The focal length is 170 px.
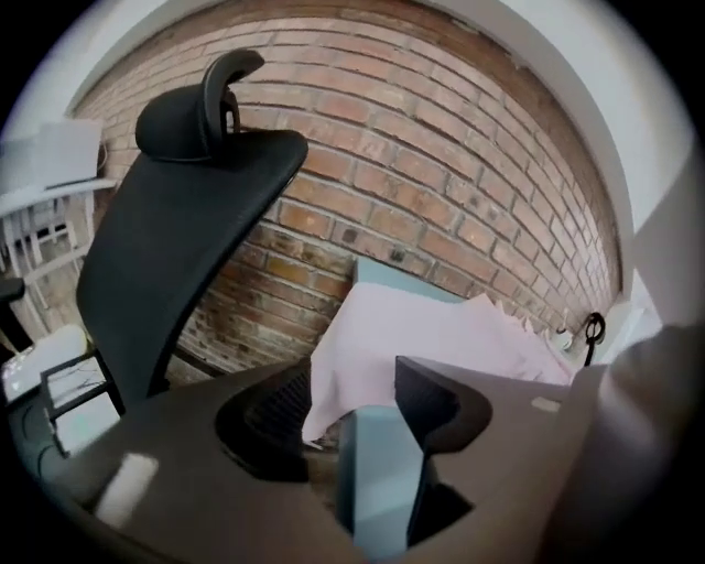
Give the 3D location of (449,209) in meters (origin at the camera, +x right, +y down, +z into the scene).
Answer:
(0.205, -0.145, 0.299)

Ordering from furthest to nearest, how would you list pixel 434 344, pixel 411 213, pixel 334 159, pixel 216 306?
pixel 216 306 → pixel 411 213 → pixel 334 159 → pixel 434 344

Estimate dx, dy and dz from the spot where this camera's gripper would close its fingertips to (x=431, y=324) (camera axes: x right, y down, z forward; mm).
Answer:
(89, 0, 75)

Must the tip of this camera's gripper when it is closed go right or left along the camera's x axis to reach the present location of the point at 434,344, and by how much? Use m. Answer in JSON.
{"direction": "right", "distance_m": 0.079}

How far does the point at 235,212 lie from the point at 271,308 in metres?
0.340

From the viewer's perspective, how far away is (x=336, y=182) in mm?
287

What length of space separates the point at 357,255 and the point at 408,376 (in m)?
0.286

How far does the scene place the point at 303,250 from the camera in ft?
1.127

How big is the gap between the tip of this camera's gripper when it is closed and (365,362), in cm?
0.8

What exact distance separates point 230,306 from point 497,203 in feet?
2.395

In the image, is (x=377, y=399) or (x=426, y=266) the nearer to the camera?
(x=377, y=399)

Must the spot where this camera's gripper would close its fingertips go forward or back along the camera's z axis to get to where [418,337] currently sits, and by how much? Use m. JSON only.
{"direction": "forward", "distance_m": 0.048}

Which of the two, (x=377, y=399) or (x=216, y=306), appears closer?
(x=377, y=399)

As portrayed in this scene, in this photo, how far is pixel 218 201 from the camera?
11.9 centimetres

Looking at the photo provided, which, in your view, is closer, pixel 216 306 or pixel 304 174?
pixel 304 174

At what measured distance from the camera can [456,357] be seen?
149 mm

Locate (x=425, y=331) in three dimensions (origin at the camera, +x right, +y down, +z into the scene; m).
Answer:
(0.083, 0.057, 0.171)

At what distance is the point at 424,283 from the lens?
35.3cm

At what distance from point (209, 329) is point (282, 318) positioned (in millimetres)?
315

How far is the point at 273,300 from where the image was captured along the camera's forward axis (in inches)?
15.66

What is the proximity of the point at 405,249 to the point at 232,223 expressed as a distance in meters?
0.307

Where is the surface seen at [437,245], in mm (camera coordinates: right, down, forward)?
(187, -75, 330)

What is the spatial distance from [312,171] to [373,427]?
364 millimetres

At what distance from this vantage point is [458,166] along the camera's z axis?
26.2 centimetres

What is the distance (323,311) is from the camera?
406 mm

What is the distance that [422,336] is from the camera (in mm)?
161

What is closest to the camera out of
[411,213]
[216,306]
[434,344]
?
[434,344]
